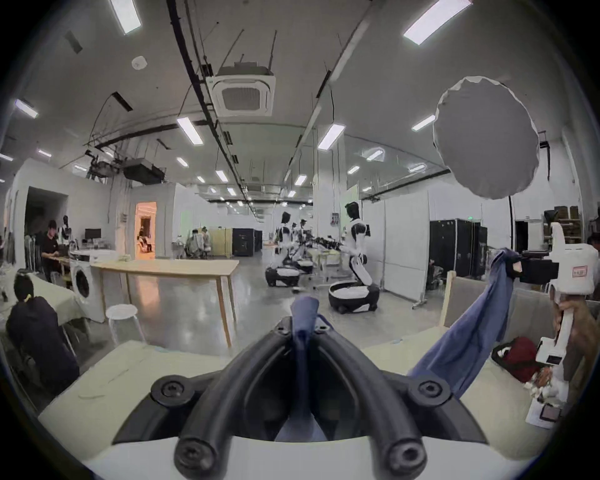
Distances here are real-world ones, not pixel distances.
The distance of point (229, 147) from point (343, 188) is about 539 centimeters.
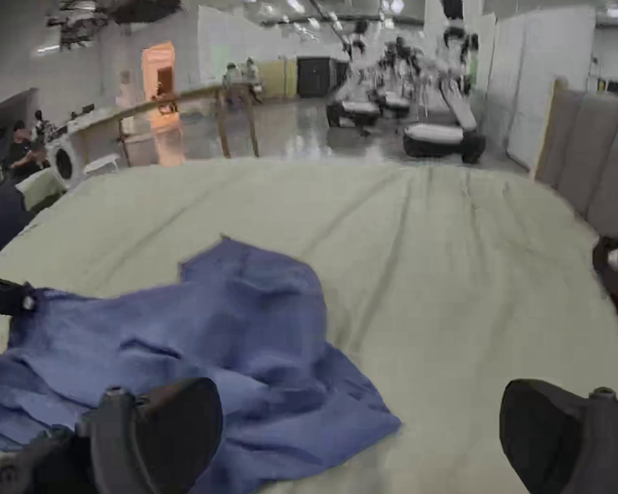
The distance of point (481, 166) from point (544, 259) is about 229 centimeters.
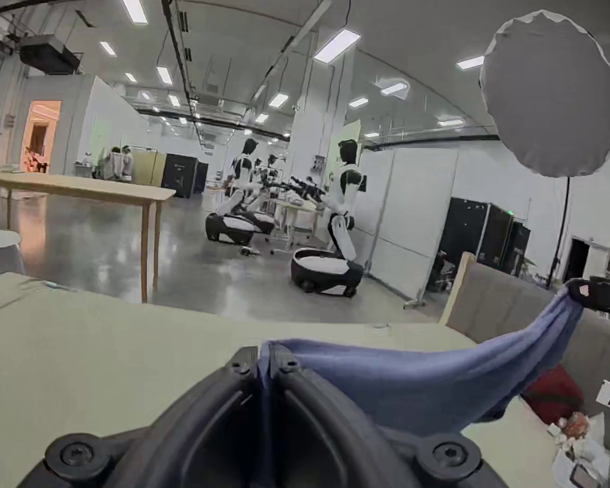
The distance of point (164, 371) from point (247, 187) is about 316 centimeters.
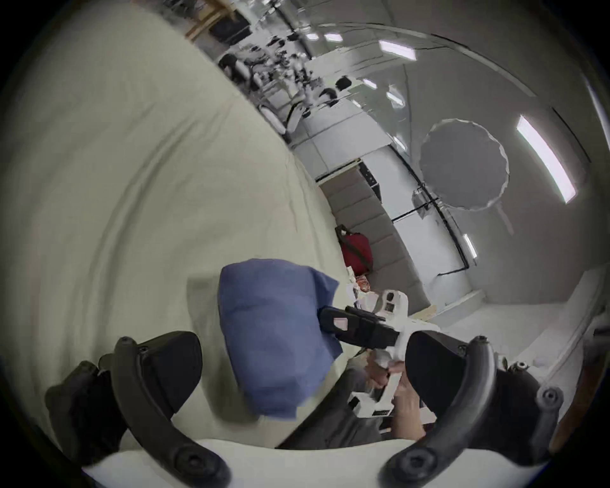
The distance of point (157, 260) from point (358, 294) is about 83 centimeters.
